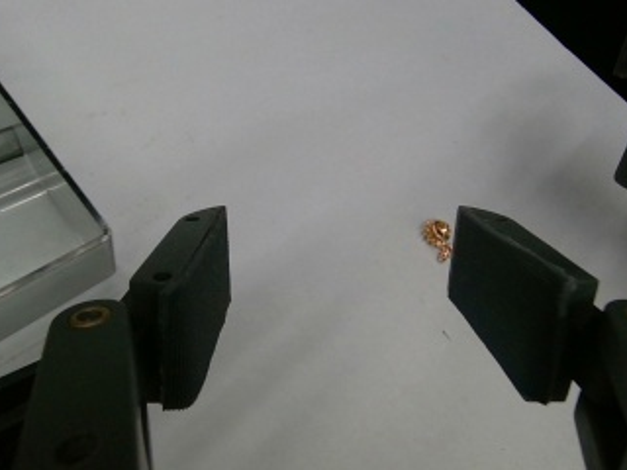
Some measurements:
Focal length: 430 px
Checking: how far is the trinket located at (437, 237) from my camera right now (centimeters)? 21.5 centimeters
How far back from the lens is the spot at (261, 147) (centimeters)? 20.4 centimeters
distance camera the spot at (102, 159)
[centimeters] 17.5 centimeters
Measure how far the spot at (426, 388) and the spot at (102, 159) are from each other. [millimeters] 166 millimeters
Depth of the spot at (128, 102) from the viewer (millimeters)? 190 millimeters
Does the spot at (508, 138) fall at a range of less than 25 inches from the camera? Yes
